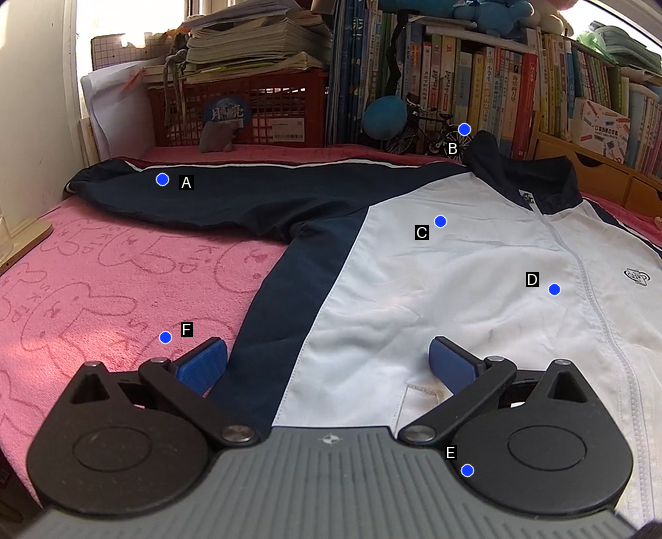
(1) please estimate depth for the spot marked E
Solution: The z-distance from the camera to the spot marked E is 4.5 cm.
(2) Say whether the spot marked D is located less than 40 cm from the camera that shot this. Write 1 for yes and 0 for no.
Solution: 1
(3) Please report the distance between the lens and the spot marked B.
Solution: Relative to the camera, the spot marked B sits at a depth of 45.3 cm.
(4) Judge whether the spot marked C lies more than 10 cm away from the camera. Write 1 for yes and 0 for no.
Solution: 1
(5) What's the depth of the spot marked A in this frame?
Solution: Seen from the camera, the spot marked A lies at a depth of 34.7 cm.
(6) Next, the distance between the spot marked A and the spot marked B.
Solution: Measured point to point, the spot marked A and the spot marked B are 47.3 cm apart.
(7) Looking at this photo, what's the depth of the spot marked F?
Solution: Measured from the camera, the spot marked F is 14.9 cm away.
